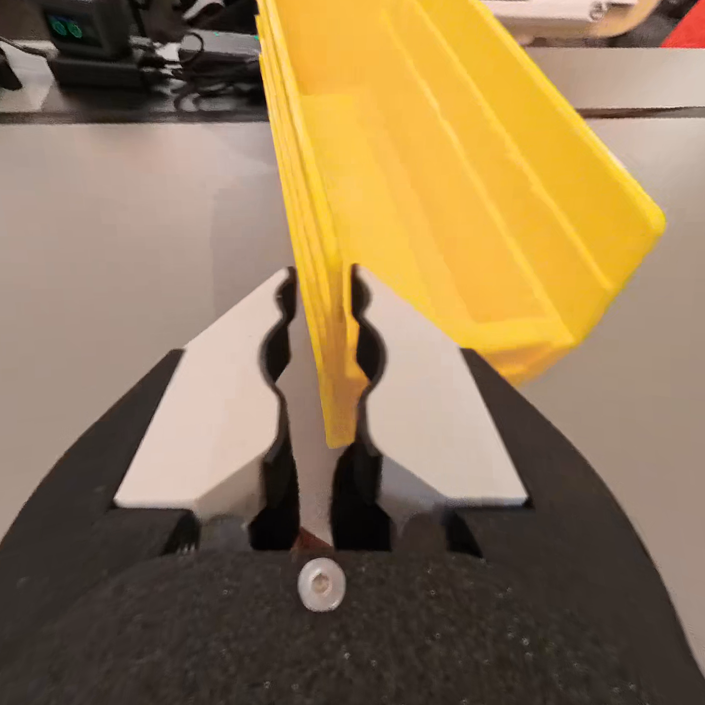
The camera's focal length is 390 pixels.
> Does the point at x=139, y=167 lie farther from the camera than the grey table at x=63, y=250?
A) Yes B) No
A)
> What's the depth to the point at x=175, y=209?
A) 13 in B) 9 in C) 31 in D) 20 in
A)
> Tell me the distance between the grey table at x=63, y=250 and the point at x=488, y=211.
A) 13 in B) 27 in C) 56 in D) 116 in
A)
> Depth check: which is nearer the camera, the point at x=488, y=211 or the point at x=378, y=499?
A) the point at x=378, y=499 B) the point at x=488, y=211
A)
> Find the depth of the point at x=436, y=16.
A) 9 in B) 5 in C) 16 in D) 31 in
A)
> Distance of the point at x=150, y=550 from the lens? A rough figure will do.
2 in.
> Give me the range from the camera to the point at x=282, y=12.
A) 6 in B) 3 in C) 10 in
C)
